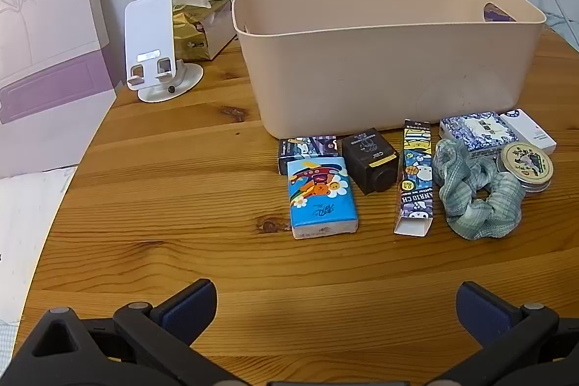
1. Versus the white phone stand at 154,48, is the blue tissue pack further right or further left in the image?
right
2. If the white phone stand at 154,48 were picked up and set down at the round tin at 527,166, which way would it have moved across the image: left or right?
right
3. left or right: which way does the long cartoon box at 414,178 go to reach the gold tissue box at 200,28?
left
